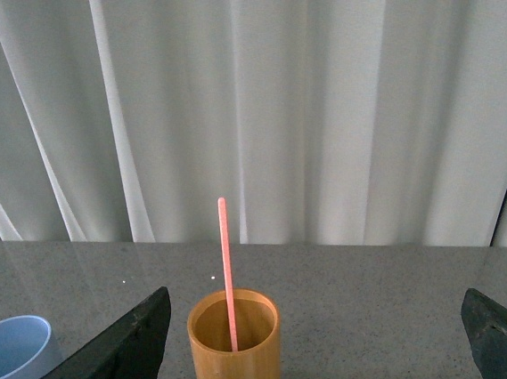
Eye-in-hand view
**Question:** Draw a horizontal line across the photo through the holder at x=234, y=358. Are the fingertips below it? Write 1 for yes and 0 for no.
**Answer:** 0.

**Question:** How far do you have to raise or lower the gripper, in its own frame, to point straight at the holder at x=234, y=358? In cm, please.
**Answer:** 16.8 cm down.

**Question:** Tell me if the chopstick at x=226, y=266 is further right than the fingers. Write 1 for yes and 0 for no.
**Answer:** 0

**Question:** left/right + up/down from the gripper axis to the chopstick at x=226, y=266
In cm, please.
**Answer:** 5.9 cm left, 13.7 cm down.

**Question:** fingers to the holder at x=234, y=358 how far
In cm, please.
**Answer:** 20.6 cm.

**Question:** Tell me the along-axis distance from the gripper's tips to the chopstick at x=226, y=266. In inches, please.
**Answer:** 7.5 in.

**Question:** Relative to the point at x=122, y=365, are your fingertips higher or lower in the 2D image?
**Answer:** Higher.

